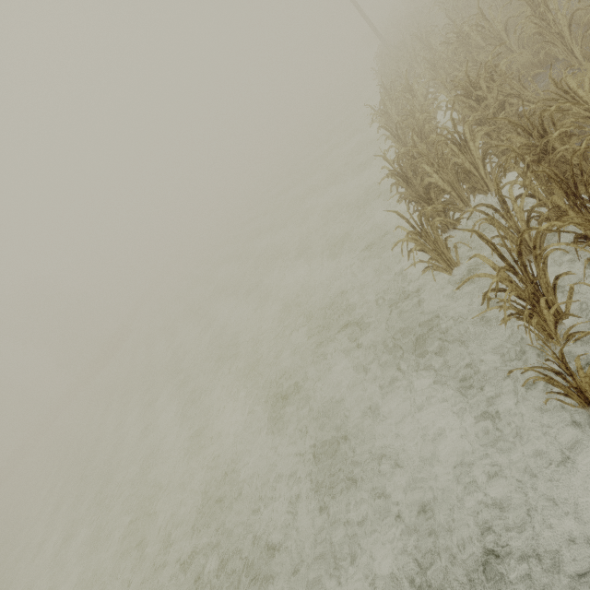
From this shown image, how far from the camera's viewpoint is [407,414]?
445cm

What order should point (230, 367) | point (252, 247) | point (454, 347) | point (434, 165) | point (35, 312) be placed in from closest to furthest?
1. point (454, 347)
2. point (434, 165)
3. point (230, 367)
4. point (252, 247)
5. point (35, 312)

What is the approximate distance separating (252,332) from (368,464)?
7338mm

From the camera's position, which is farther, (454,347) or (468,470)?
(454,347)

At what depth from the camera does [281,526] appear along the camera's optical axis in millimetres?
4918

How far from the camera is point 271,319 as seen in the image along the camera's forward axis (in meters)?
10.5

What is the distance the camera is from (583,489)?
271 centimetres

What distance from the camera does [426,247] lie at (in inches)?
186

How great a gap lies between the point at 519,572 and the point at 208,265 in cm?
3051

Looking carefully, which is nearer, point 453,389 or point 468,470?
point 468,470

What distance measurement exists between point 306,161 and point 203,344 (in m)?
18.3

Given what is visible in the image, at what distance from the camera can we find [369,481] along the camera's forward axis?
4.26m

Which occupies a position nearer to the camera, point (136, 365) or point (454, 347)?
point (454, 347)

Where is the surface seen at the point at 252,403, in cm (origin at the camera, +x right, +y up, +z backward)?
(-117, -295, -803)

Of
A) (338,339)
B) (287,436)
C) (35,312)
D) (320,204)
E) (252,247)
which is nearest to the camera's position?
(287,436)

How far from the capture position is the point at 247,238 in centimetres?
2427

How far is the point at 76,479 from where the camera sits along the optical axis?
55.4 ft

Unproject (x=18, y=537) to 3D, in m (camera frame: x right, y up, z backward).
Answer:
(-16.82, -14.80, -17.97)

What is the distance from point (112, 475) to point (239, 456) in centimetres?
973
